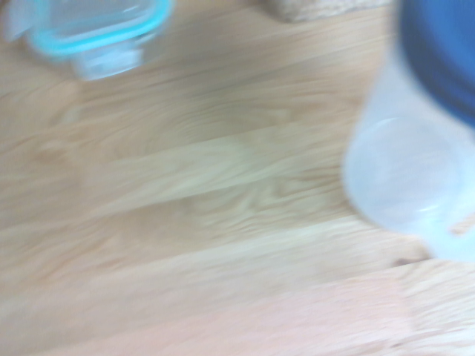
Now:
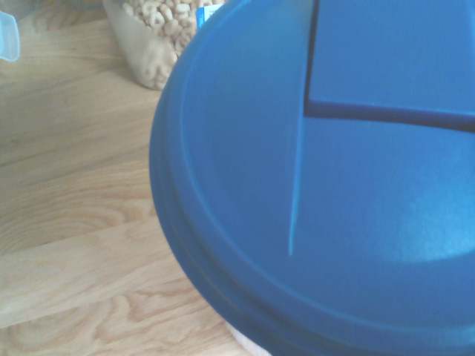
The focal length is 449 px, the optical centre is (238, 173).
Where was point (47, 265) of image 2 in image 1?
[212, 154]
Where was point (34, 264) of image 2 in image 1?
[202, 153]
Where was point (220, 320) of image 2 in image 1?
[346, 201]
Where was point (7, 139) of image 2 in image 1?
[174, 60]
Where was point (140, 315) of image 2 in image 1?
[283, 193]
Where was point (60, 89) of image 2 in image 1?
[212, 21]
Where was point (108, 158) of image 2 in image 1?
[253, 77]
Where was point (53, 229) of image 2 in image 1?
[214, 129]
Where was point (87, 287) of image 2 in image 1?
[242, 171]
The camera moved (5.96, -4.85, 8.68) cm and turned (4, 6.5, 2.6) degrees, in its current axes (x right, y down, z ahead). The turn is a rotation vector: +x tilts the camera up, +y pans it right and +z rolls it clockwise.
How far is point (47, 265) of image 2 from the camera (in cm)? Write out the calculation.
Same point in image 1: (212, 154)
Lens distortion: small
Corrected for the turn = (212, 154) rotated by (-4, -6.5, -2.6) degrees = (160, 188)
Shift in x = 160 − 47 = 113 px
Pixels from centre = 160 − 238 = -78 px
Depth = (focal length × move right − pixels from centre × move ahead) ÷ shift = (449 × 5.96 − (-78) × 8.68) ÷ 113 = (2676.04 − (-677.04)) ÷ 113 = 3353.08 ÷ 113 = 29.7 cm
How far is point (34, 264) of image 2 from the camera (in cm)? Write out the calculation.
Same point in image 1: (202, 153)
Lens distortion: small
Corrected for the turn = (202, 153) rotated by (-4, -6.5, -2.6) degrees = (150, 187)
Shift in x = 150 − 34 = 116 px
Pixels from centre = 150 − 238 = -88 px
Depth = (focal length × move right − pixels from centre × move ahead) ÷ shift = (449 × 5.96 − (-88) × 8.68) ÷ 116 = (2676.04 − (-763.84)) ÷ 116 = 3439.88 ÷ 116 = 29.7 cm
